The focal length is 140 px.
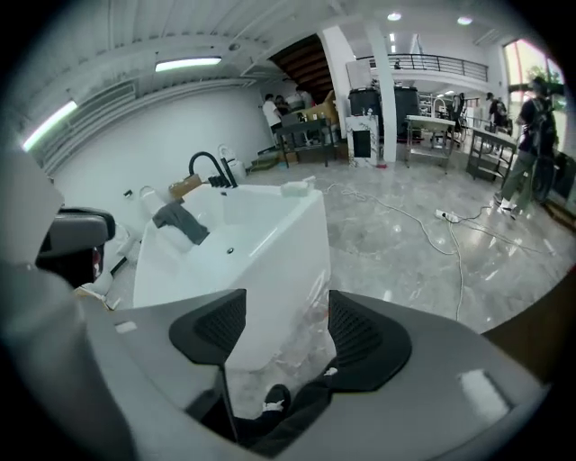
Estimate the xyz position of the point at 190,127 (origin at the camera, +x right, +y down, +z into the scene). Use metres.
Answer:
(-2.287, -2.265, 2.328)

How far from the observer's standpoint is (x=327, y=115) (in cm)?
206.7

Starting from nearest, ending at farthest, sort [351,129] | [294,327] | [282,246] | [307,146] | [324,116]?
1. [282,246]
2. [294,327]
3. [351,129]
4. [324,116]
5. [307,146]

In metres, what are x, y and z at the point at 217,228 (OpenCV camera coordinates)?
(-0.763, 0.036, 1.351)

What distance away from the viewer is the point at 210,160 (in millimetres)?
2940

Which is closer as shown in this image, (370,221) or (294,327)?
(294,327)

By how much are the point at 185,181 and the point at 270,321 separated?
270.7 centimetres

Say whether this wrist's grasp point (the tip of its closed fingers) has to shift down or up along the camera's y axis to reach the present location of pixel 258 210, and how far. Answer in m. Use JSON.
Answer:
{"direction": "up", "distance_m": 0.130}

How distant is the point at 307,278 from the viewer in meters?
0.55

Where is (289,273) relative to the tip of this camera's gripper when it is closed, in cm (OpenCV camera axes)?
(0.9, 10.3, 31.7)

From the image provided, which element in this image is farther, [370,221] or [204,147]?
[204,147]

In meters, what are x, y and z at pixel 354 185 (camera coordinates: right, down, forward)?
(0.810, -0.484, 1.557)

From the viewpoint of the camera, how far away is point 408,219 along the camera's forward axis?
0.94m

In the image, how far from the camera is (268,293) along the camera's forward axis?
366mm

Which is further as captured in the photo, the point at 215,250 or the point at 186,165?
the point at 186,165

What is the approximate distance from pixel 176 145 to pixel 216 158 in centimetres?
101.7

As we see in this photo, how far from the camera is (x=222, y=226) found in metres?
1.32

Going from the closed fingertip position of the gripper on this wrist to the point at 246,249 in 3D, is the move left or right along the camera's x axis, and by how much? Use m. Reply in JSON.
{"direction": "left", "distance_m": 0.319}

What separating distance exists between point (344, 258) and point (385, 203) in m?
0.79

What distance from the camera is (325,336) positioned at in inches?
21.39

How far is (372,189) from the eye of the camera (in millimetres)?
1398

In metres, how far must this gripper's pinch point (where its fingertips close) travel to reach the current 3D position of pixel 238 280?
0.21

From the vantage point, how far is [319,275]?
0.66 metres

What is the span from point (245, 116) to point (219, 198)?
3.79 metres

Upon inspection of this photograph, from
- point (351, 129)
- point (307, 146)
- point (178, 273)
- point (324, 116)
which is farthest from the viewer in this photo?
point (307, 146)

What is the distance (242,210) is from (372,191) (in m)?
1.37

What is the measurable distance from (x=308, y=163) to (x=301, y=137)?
25.74 inches
